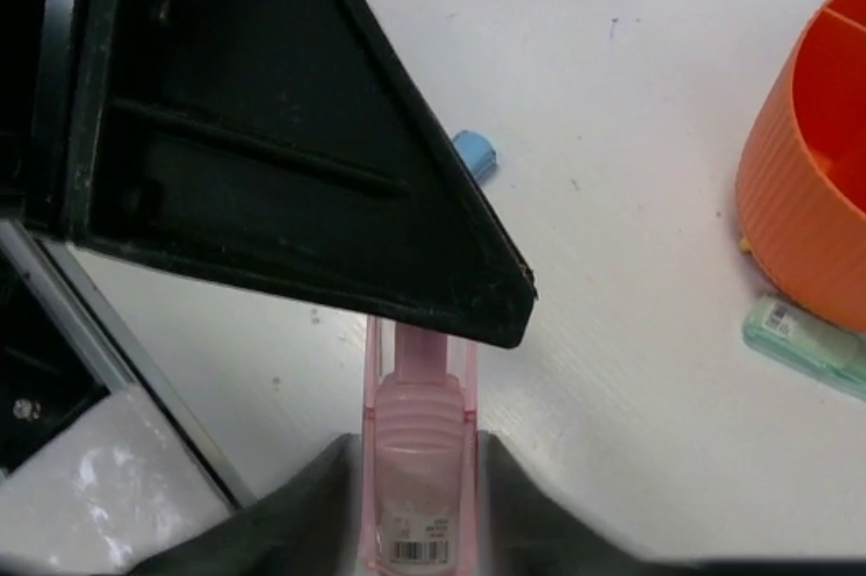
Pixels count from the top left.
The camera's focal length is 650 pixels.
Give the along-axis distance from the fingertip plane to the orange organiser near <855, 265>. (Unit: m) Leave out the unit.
0.113
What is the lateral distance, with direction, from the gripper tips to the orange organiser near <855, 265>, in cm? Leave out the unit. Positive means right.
16.9
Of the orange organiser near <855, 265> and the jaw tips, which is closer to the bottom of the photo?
the jaw tips
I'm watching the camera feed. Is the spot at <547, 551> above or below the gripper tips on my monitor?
below
